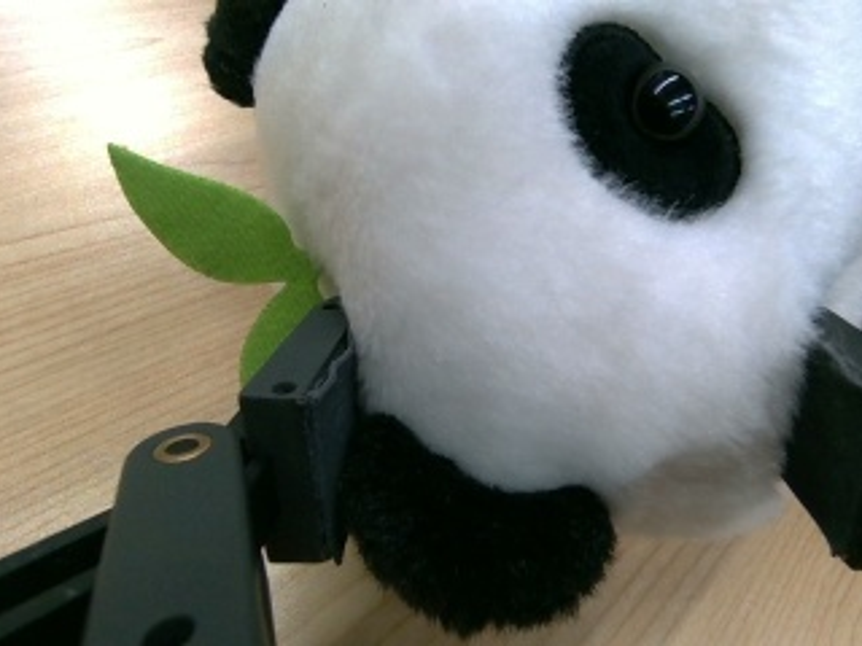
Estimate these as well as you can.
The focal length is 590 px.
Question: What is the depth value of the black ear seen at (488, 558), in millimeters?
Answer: 86 millimeters

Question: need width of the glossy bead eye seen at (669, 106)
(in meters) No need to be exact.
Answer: 0.01 meters

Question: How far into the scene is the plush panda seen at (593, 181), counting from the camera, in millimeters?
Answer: 84 millimeters

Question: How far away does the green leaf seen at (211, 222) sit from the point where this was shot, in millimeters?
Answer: 97 millimeters

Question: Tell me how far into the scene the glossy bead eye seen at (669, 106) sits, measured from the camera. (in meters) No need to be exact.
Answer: 0.09 meters

